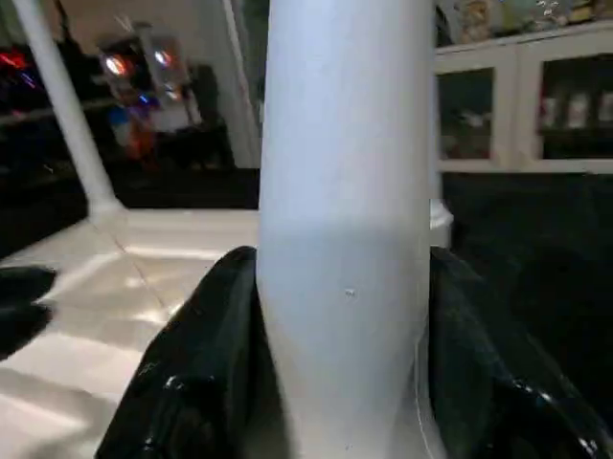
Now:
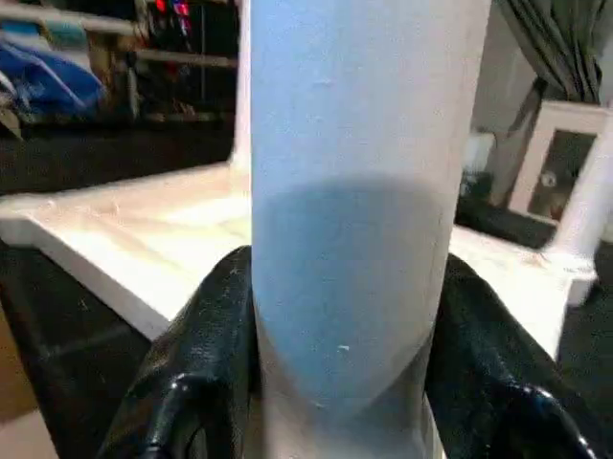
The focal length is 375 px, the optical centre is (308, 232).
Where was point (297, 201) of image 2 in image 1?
moved
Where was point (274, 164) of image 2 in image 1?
moved
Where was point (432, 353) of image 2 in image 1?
on the gripper
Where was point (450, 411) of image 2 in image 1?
on the gripper
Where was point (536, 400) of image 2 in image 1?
on the gripper
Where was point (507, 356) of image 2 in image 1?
on the gripper
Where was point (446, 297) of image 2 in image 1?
on the gripper
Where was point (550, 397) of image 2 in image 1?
on the gripper
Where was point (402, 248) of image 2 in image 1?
moved
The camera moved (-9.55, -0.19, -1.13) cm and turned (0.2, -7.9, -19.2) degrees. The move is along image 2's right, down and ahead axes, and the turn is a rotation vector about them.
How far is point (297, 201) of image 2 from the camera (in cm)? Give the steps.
Match in image 1: it moved, so can't triangulate
Estimated depth ≈ 6.3 cm
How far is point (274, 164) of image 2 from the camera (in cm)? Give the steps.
Match in image 1: it moved, so can't triangulate
Estimated depth ≈ 6.4 cm
